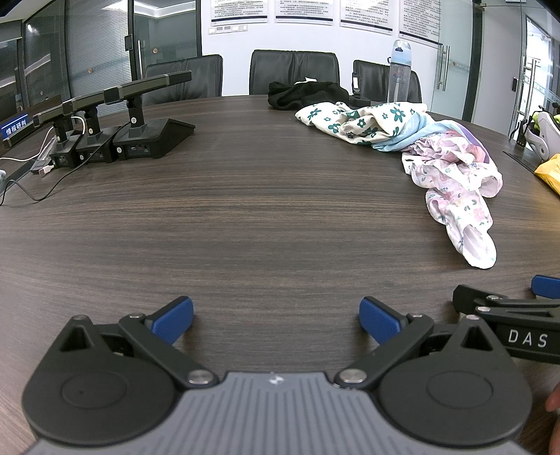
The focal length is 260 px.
depth offset the point at (228, 87) relative to the dark wood-grain conference table seen at (262, 210) (meters) ... 2.27
farthest of the point at (461, 90) and the point at (274, 187) ... point at (461, 90)
distance from the dark wood-grain conference table seen at (262, 210) to the point at (461, 90) (meters) ... 3.48
the point at (233, 37) observed depth (meters) ... 2.15
nearer to lens (the point at (377, 159) / the point at (238, 90)) ... point at (377, 159)
the point at (401, 217) distance from viewpoint (meters) ... 0.23
3D distance between the point at (377, 159) and the point at (401, 217) (meters) ... 0.16
